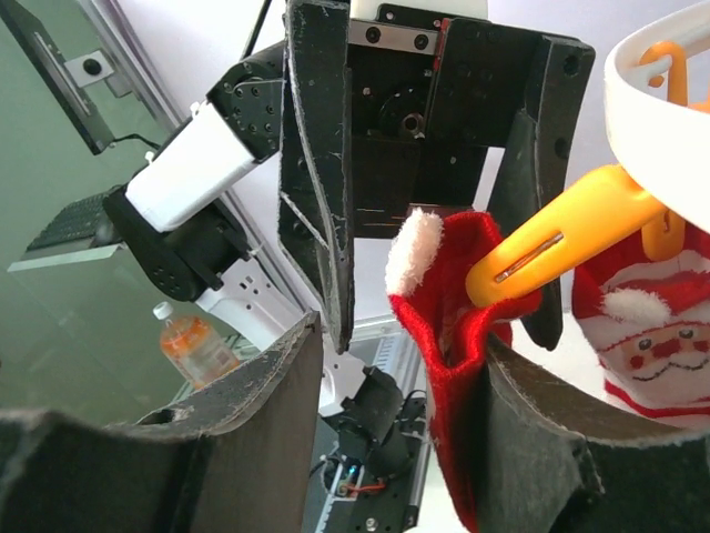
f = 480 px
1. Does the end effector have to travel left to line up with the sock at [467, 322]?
No.
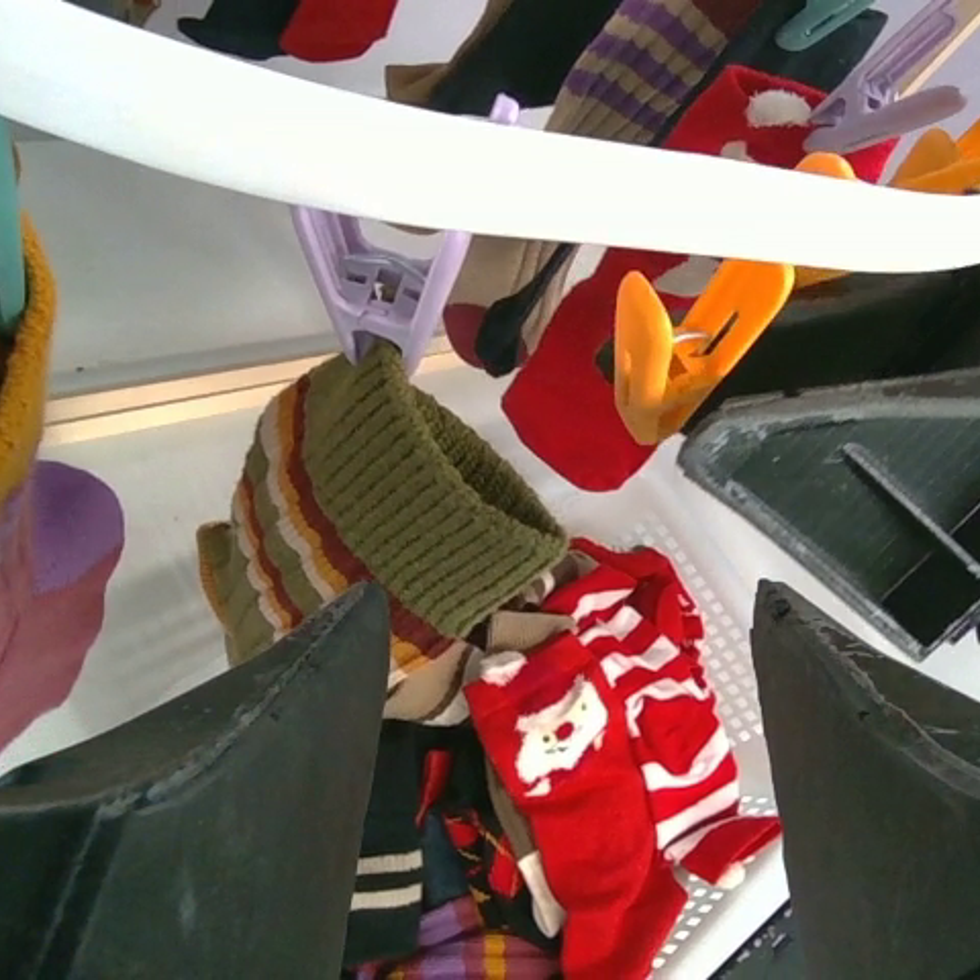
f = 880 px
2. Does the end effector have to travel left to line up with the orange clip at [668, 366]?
No.
